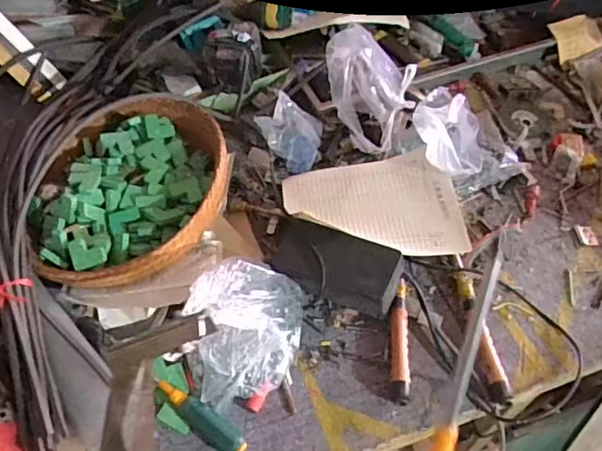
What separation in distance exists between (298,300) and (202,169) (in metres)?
0.245

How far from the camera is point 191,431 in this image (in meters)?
0.673

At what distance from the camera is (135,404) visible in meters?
0.203

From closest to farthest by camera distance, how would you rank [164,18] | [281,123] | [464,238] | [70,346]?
[70,346] → [464,238] → [281,123] → [164,18]

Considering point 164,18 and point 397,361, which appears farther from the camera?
point 164,18

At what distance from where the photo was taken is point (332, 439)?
67.0 centimetres

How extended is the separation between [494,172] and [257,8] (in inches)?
19.71

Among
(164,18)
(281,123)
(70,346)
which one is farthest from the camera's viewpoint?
(164,18)

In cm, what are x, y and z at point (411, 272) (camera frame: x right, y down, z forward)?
(15.8, 6.7, 79.3)

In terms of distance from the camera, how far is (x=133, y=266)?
70.6 cm

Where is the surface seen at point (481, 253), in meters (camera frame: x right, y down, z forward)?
(0.267, 0.041, 0.820)

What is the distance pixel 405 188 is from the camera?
0.856m

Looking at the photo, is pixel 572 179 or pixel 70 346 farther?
pixel 572 179

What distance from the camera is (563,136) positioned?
96.2 cm

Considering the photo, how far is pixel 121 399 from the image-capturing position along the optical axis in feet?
0.650

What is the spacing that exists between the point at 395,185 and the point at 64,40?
63.8cm

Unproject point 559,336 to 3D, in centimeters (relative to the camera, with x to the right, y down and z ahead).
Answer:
(35.1, 15.1, 75.6)

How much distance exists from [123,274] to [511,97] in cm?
75.9

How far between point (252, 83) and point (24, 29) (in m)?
0.414

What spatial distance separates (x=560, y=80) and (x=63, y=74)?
3.035ft

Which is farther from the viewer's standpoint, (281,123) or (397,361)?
(281,123)

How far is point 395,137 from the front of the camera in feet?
2.997

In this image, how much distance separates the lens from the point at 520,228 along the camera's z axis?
34.31 inches
